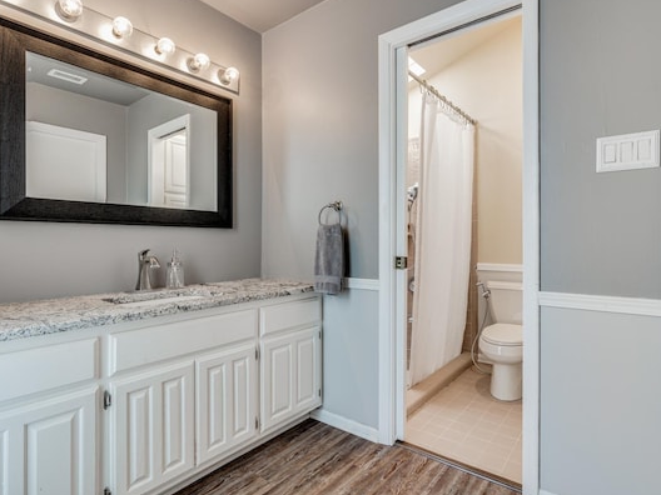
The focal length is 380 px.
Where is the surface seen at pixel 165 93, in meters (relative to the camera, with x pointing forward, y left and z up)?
(2.05, 0.88, 0.83)

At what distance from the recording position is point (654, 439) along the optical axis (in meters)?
1.31

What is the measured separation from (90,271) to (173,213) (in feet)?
1.65

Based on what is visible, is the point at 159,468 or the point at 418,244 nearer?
the point at 159,468

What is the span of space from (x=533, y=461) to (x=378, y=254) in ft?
3.66

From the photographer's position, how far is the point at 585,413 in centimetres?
144

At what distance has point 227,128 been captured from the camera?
2.34m

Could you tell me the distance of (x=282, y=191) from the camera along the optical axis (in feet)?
8.10

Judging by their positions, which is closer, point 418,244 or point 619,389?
point 619,389

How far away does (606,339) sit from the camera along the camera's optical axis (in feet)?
4.60

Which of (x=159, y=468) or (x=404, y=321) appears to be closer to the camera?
(x=159, y=468)

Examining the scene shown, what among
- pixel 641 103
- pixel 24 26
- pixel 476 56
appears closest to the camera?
pixel 641 103

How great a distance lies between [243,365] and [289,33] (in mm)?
2011

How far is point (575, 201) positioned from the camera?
1.46m

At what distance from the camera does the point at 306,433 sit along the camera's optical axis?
2.12 m

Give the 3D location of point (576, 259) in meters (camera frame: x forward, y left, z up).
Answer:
(1.46, -0.94, -0.05)

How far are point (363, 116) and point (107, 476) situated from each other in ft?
6.36

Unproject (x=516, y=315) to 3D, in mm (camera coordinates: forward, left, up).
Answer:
(2939, -1432, -525)

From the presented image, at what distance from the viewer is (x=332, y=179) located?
2217 millimetres

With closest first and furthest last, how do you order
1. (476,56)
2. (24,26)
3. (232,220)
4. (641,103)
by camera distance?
(641,103), (24,26), (232,220), (476,56)

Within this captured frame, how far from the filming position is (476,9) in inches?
66.2

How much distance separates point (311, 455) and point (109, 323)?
3.87ft

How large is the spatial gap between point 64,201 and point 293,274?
4.09 feet
